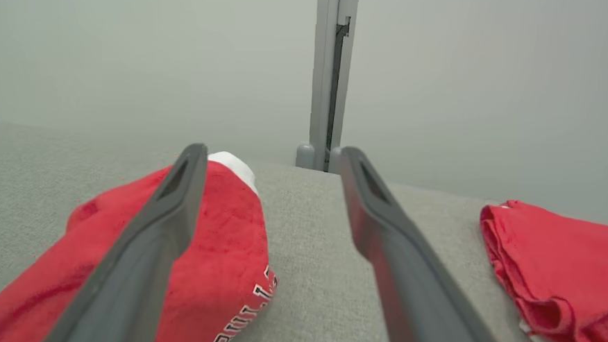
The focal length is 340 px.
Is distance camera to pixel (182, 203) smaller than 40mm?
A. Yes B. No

B

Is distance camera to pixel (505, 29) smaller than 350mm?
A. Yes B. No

B

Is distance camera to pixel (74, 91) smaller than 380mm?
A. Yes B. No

B

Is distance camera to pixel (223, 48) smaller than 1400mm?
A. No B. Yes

B

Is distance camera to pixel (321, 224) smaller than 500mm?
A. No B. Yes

B

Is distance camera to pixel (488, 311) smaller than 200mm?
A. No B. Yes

A

